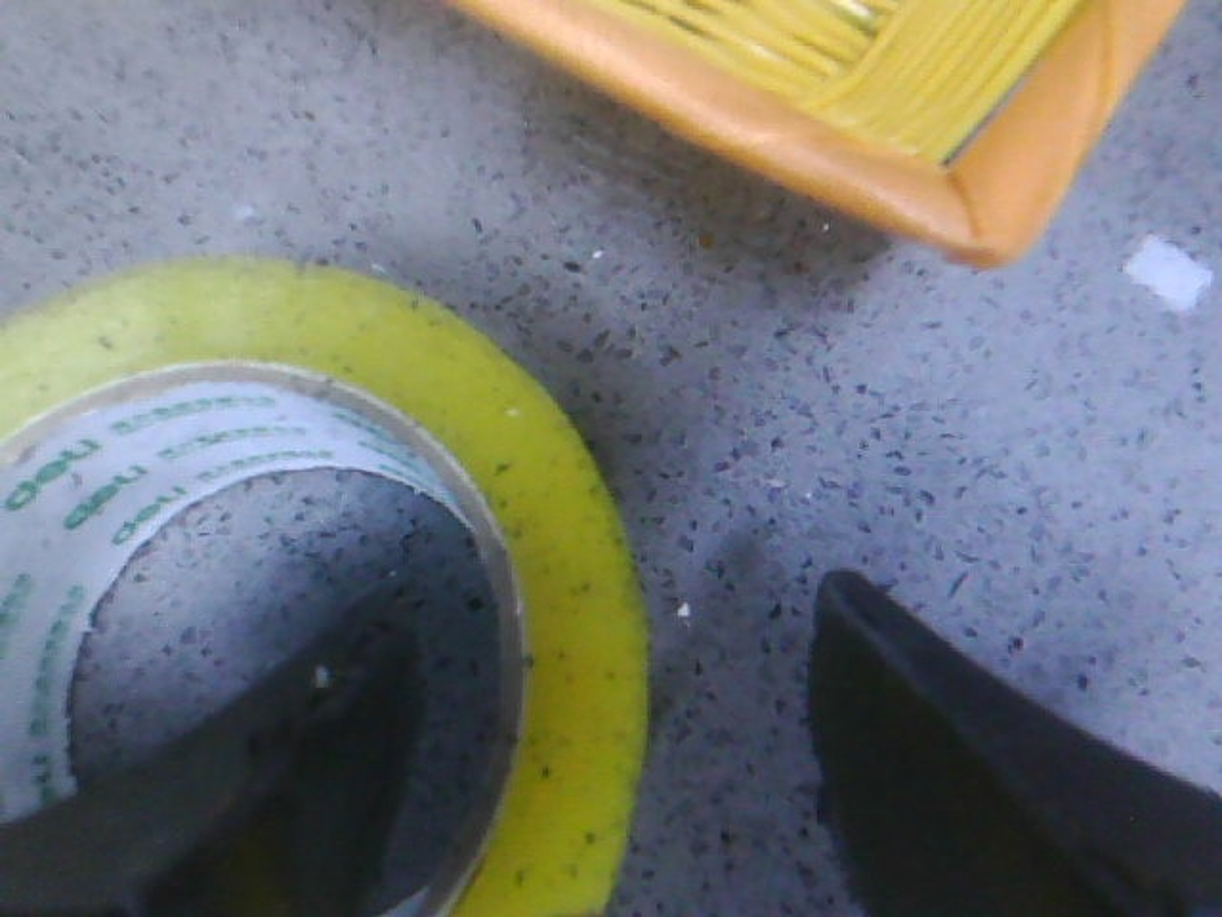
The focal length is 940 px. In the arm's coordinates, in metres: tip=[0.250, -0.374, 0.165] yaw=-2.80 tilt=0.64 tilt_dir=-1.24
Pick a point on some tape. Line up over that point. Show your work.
Tape: pixel (197, 377)
Going straight down, the gripper lands at: (609, 688)
Offset right in the picture: about -0.056 m
Offset up in the picture: about 0.038 m
Picture right, in the arm's axes = (cos(yaw), sin(yaw)) = (cos(-2.80), sin(-2.80)) = (-0.942, -0.335)
Picture up, in the arm's axes = (-sin(yaw), cos(yaw)) = (0.335, -0.942)
Move = offset right * picture right + offset up * picture up = -0.056 * (-0.942, -0.335) + 0.038 * (0.335, -0.942) = (0.065, -0.017) m
New position = tip + move = (0.250, -0.374) + (0.065, -0.017) = (0.315, -0.391) m
Distance to move = sqrt(0.065^2 + (-0.017)^2) = 0.067 m
Lined up before moving (within 0.02 m)? 0.067 >= 0.02, so no
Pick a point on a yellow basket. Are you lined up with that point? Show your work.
Yellow basket: pixel (940, 119)
Going straight down, the gripper lands at: (609, 688)
Offset right in the picture: about 0.044 m
Offset up in the picture: about 0.079 m
Picture right, in the arm's axes = (cos(yaw), sin(yaw)) = (cos(-2.80), sin(-2.80)) = (-0.942, -0.335)
Picture up, in the arm's axes = (-sin(yaw), cos(yaw)) = (0.335, -0.942)
Move = offset right * picture right + offset up * picture up = 0.044 * (-0.942, -0.335) + 0.079 * (0.335, -0.942) = (-0.015, -0.089) m
New position = tip + move = (0.250, -0.374) + (-0.015, -0.089) = (0.235, -0.463) m
Distance to move = sqrt((-0.015)^2 + (-0.089)^2) = 0.090 m
Lined up (within 0.02 m)? 0.090 >= 0.02, so no
